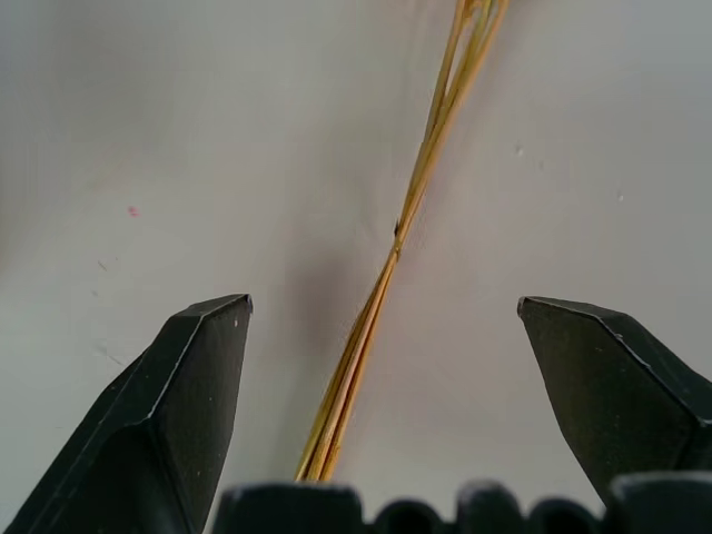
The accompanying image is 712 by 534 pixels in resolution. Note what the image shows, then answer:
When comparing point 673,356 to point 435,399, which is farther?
point 435,399

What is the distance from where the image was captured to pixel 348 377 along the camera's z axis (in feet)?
0.41

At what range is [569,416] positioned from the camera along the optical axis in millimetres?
84

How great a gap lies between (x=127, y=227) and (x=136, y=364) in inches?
3.23

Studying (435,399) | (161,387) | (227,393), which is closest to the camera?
(161,387)

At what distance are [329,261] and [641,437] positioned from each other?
8.8 centimetres

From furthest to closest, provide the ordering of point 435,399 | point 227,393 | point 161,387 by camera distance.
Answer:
point 435,399
point 227,393
point 161,387

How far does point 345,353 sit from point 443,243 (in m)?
0.04

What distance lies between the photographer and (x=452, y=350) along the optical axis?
123mm

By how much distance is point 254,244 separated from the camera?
13.5 cm

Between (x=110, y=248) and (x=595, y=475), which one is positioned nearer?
(x=595, y=475)

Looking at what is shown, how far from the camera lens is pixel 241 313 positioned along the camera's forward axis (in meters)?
0.10

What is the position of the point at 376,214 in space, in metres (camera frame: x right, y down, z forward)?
(0.008, -0.016, 0.135)

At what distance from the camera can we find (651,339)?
0.07 meters

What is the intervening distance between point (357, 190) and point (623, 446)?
0.09m

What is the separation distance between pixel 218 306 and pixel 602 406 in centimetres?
7.1

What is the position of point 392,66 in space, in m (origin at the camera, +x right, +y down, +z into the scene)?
(0.013, -0.063, 0.139)

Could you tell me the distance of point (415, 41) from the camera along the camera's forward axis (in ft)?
0.46

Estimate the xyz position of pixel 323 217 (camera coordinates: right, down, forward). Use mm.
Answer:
(-8, -15, 135)

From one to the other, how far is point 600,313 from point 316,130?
0.10 m

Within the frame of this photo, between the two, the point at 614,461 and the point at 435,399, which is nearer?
the point at 614,461

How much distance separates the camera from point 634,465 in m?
0.07

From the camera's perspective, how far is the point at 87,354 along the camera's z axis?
0.13 m
